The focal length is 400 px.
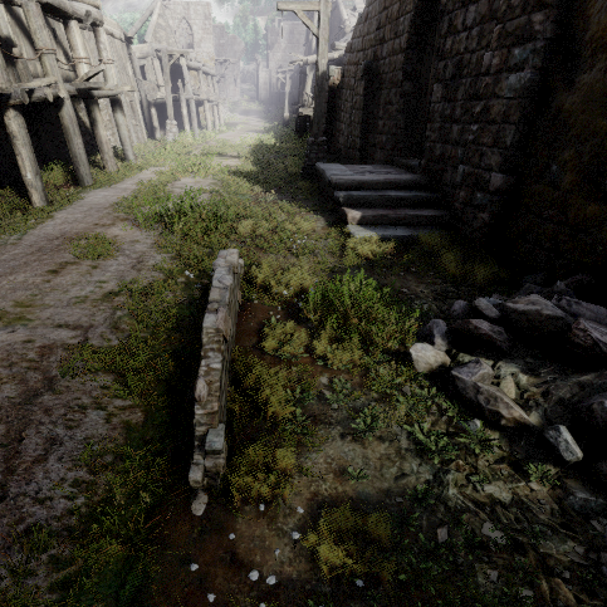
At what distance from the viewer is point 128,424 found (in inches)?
140

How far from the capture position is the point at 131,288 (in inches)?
221

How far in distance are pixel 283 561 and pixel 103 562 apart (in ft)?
4.05

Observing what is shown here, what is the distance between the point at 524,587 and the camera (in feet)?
9.10

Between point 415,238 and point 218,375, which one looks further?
point 415,238

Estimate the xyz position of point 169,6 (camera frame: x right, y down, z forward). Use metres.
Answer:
(-14.49, -31.48, 43.73)

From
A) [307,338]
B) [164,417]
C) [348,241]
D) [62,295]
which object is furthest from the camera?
[348,241]

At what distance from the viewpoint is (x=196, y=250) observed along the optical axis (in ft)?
22.8

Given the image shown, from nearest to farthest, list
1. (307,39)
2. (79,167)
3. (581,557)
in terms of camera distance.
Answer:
(581,557) < (79,167) < (307,39)

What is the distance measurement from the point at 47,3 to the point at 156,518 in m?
13.6

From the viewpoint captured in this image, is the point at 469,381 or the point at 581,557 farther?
the point at 469,381

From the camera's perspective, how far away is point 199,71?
108ft

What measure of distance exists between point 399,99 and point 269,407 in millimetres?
11205

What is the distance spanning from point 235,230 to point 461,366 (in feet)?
18.1

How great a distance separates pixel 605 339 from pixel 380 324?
85.2 inches

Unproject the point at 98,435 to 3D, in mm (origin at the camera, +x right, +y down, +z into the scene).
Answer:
(-1825, 1176, 3372)

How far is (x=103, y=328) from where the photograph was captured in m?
4.73

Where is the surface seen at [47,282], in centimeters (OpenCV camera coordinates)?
(-387, -32, 579)

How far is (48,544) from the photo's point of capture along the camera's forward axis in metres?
2.50

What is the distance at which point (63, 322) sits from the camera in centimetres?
483

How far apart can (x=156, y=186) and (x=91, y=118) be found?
458 centimetres

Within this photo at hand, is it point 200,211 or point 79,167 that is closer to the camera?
point 200,211

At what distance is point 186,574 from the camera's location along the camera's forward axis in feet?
8.64
